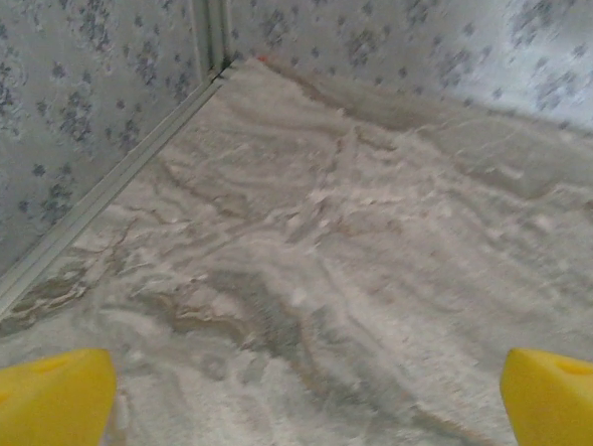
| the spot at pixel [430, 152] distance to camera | 41.1 centimetres. |
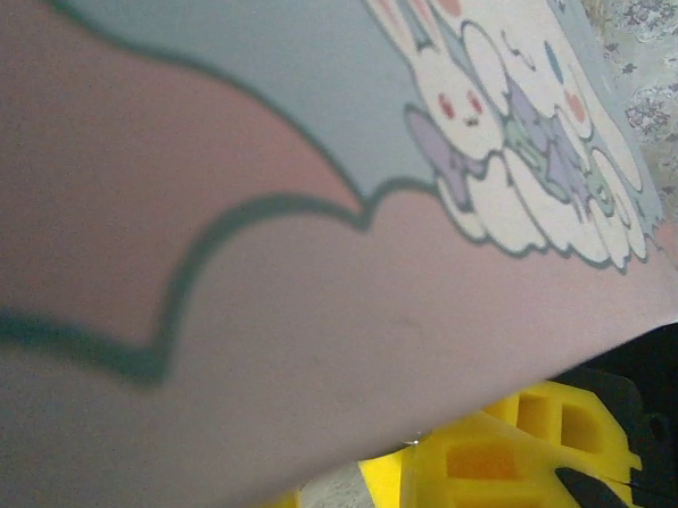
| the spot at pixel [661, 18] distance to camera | 49.4 centimetres. |
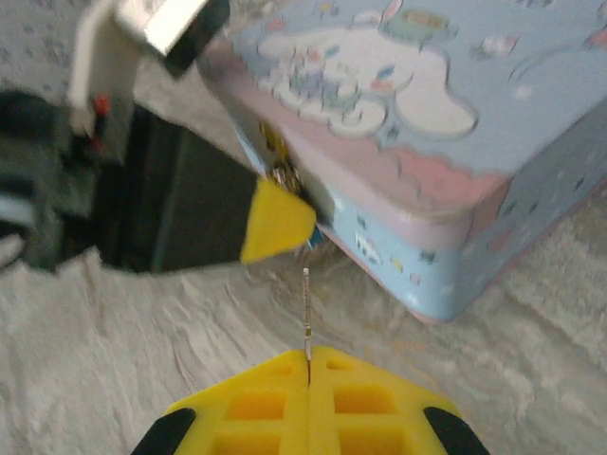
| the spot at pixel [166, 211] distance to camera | 14.2 centimetres. |
